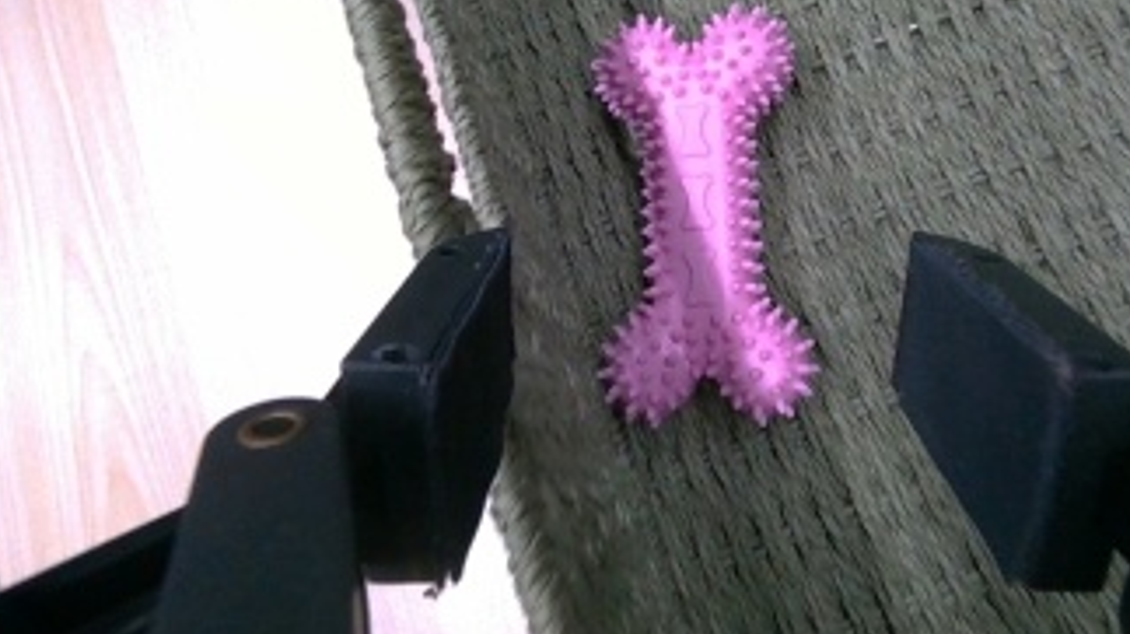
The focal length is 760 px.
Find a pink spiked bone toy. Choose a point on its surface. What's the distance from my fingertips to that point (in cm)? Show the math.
Where the fingertips would meet: at (692, 271), depth ≈ 11.2 cm
Pink spiked bone toy: at (690, 92), depth ≈ 21.5 cm
Ahead = object depth − fingertip depth = 21.5 − 11.2 = 10.3 cm
Right of the fingertips ≈ 0.8 cm
Down from the fingertips ≈ -4.4 cm
Distance = √(ahead² + right² + down²) = √(10.3² + 0.8² + (-4.4)²) = 11.2 cm
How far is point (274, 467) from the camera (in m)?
0.063
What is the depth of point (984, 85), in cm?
23.0
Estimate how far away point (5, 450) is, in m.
0.267
